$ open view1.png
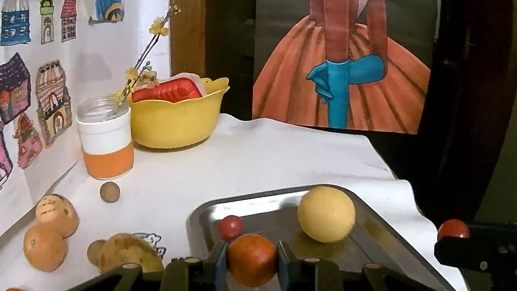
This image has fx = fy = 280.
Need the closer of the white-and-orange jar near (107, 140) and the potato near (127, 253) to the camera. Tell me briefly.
The potato is in front.

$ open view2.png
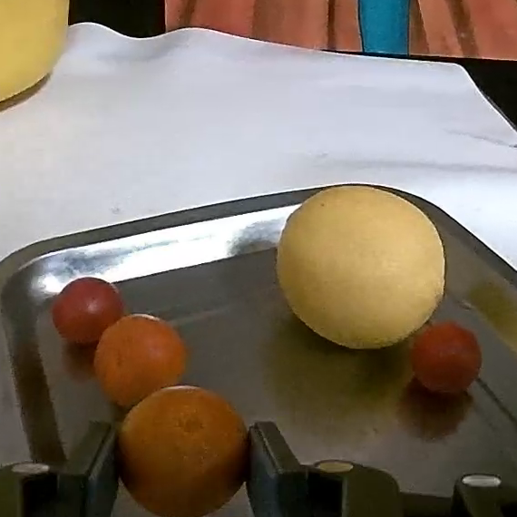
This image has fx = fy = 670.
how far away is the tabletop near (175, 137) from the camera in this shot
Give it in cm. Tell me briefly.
Roughly 39.0 cm.

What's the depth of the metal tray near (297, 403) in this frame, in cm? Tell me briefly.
21.7 cm, roughly.

